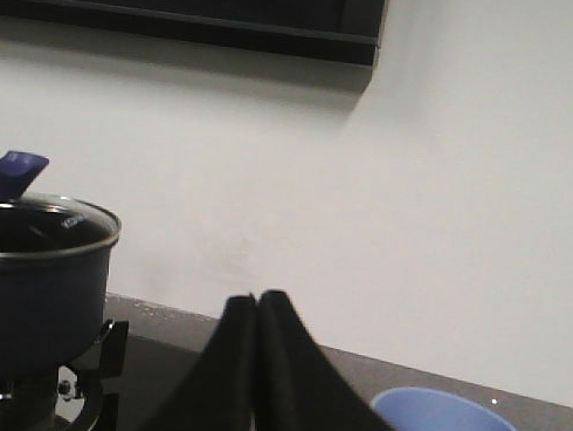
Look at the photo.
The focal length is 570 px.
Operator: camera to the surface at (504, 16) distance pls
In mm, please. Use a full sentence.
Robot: The surface at (504, 16) is at a depth of 544 mm.
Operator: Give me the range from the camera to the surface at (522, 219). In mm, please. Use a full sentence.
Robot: The range from the camera to the surface at (522, 219) is 587 mm.
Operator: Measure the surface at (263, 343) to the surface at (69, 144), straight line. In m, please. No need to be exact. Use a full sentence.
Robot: A straight line from the surface at (263, 343) to the surface at (69, 144) would be 0.64 m long.
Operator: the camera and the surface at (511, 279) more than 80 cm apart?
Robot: no
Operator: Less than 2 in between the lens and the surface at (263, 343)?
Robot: no
